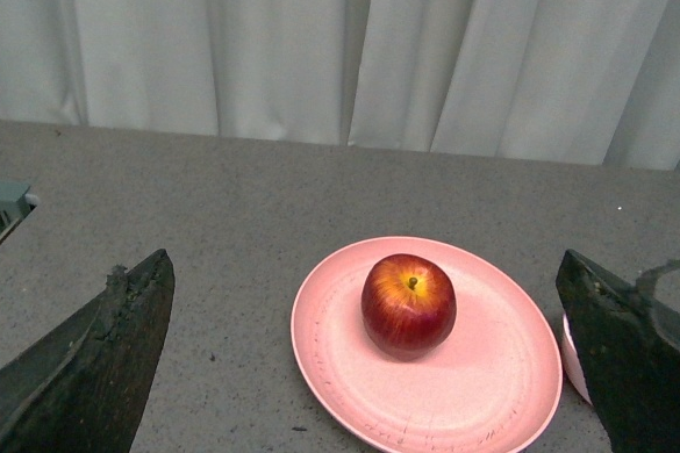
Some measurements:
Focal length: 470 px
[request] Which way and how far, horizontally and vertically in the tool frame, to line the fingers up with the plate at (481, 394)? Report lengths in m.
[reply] 0.124 metres to the right / 0.269 metres down
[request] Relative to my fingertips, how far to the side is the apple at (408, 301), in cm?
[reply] 6.2 centimetres to the right
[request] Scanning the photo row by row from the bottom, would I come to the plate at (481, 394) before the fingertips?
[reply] yes
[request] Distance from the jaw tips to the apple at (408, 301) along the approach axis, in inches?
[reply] 7.4 inches
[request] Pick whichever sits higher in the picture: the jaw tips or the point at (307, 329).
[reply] the jaw tips
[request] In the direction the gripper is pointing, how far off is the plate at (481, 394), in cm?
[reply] 15.7 centimetres
